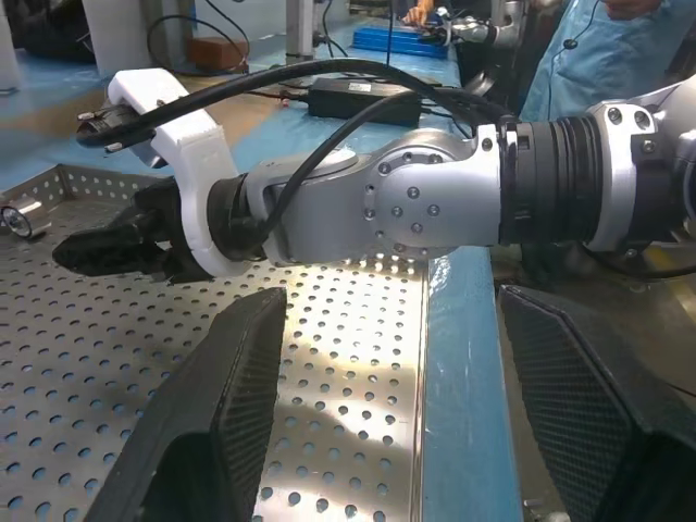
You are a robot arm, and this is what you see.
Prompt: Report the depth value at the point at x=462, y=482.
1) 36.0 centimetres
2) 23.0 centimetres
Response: 2)

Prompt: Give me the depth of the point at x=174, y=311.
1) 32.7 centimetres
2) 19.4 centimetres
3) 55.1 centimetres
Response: 1)

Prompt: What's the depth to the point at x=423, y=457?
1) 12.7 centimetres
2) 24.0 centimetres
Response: 2)

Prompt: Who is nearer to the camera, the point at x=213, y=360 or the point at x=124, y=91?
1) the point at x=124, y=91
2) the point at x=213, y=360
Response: 2)

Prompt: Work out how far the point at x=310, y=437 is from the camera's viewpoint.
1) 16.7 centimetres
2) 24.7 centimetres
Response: 2)

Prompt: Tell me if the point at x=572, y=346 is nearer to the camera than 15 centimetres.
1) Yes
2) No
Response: 1)

